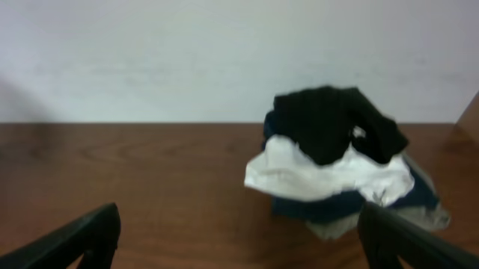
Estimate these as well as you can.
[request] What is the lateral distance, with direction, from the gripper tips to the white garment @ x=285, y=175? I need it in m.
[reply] 0.077 right
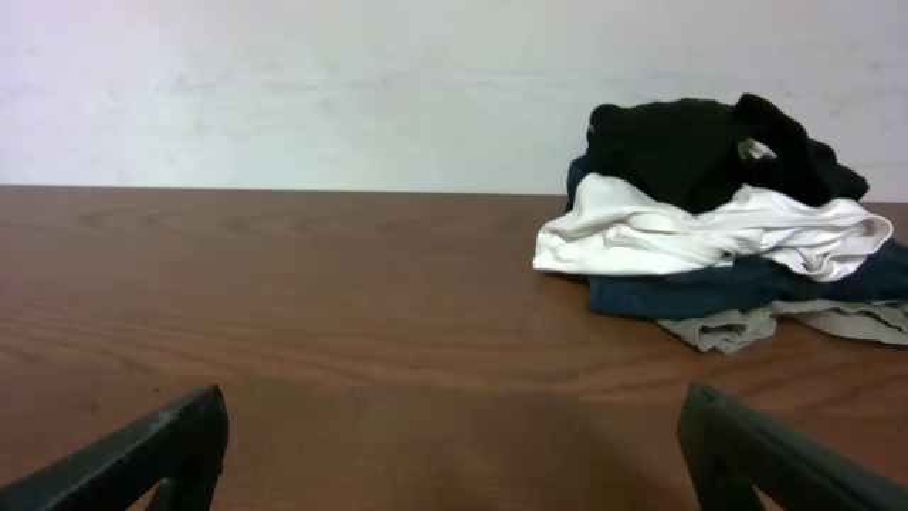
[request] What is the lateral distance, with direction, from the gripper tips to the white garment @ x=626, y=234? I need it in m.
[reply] 0.145 right
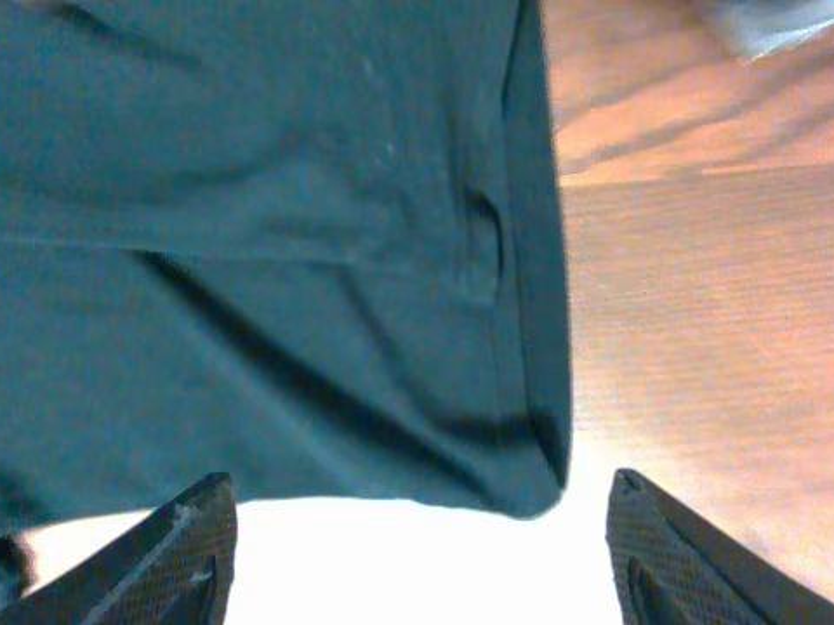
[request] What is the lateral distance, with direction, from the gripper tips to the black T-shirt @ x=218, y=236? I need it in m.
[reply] 0.109 left
